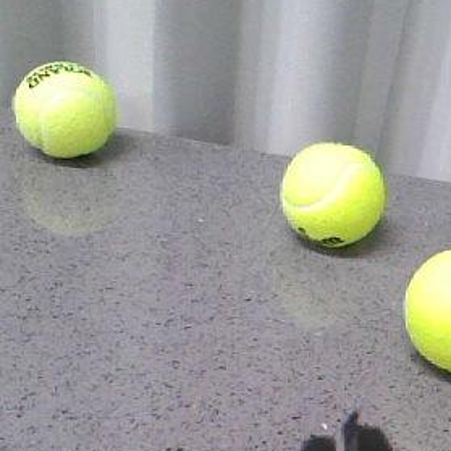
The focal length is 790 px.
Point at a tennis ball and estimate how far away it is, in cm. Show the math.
Location: (65, 105)
Edge pixels: (64, 62), (64, 157)
Apparent size = 157 - 62 = 95 px
Real size ≈ 6.6 cm
Distance = focal length · real size / apparent size = 790 · 6.6 / 95 = 54.9 cm
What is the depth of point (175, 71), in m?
0.623
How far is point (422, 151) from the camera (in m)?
0.654
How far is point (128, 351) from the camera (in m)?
0.409
